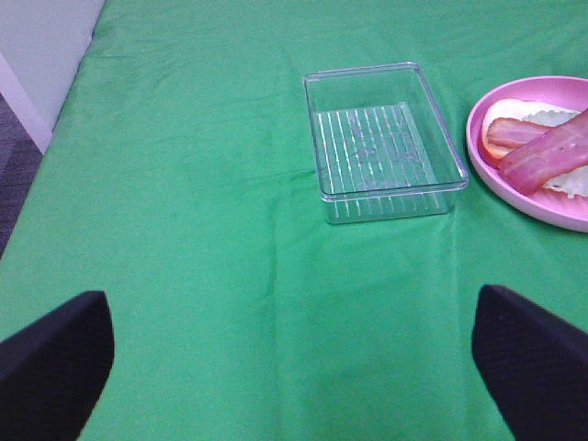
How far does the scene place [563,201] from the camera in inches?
16.93

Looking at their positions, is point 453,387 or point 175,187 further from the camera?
point 175,187

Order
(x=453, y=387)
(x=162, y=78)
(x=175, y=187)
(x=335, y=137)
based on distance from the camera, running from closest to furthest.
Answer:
1. (x=453, y=387)
2. (x=175, y=187)
3. (x=335, y=137)
4. (x=162, y=78)

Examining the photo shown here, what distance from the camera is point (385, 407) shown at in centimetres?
33.6

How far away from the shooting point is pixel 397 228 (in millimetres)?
434

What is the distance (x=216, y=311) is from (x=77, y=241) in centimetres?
16.6

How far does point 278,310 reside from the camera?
1.274 feet

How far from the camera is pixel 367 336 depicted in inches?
14.54

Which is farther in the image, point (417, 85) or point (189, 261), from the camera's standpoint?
point (417, 85)

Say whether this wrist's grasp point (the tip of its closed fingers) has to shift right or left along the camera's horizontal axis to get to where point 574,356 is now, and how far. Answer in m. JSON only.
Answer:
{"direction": "right", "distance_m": 0.052}

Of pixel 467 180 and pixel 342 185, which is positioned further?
pixel 342 185

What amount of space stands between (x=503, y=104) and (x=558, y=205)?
132 millimetres

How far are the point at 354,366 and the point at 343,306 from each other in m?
0.051

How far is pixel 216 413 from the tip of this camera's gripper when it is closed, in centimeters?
26.0

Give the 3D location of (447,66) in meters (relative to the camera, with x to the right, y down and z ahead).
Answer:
(0.201, -0.172, 0.588)

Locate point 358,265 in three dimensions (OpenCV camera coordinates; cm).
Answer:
(6.0, 5.9, 41.1)

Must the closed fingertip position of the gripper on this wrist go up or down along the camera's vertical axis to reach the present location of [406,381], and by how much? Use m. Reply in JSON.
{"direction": "down", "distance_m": 0.106}

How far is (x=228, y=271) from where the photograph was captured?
416mm

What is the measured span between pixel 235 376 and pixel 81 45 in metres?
0.527

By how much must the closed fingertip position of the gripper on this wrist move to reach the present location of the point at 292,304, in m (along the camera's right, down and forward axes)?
(0.000, 0.058, 0.271)

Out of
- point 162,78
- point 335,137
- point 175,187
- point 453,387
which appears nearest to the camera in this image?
point 453,387

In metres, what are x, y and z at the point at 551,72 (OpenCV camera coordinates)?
(0.321, -0.159, 0.567)

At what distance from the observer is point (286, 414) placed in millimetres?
337

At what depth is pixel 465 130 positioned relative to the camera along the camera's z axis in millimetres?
510

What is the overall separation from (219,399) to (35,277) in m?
0.214

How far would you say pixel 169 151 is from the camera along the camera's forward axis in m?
0.522

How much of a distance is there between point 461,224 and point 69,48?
54.7cm
